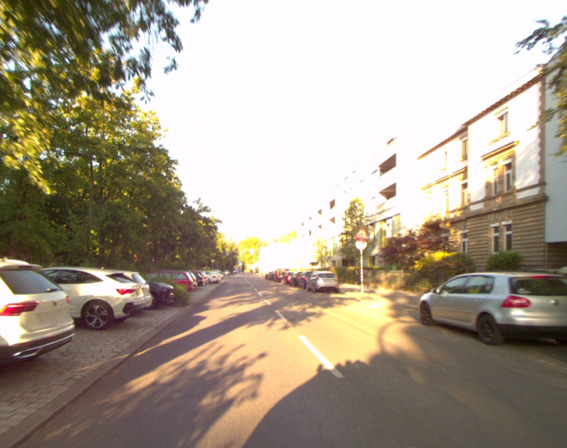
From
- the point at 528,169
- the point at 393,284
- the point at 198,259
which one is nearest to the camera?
the point at 528,169

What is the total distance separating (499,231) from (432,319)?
781 inches

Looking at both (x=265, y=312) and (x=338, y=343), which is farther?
(x=265, y=312)

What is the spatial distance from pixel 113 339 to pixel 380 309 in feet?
35.7

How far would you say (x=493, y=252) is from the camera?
88.0ft

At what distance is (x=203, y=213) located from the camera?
160 feet

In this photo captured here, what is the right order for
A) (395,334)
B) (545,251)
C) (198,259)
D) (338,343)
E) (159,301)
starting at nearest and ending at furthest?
(338,343), (395,334), (159,301), (545,251), (198,259)

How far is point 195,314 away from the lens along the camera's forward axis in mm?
13905

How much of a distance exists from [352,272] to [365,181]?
14659mm

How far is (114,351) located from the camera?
708 cm

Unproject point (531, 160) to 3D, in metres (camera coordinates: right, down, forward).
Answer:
(13.75, -3.36, 24.03)

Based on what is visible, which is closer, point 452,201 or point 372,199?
point 452,201

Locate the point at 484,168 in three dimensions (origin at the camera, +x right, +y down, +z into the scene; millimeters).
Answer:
(13255, -3491, 28159)

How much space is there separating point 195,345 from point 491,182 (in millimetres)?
25267

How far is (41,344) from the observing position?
4581 millimetres

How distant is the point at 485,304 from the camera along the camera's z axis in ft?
26.8

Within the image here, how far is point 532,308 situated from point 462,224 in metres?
25.2

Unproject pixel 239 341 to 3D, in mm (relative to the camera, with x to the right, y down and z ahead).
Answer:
(-1059, 2733, 8471)

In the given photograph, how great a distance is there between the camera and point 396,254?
93.1 ft

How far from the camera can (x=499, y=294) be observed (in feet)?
26.1

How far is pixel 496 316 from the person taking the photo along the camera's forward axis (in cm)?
778

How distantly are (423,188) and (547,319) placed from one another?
31394 millimetres

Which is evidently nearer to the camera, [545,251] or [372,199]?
[545,251]
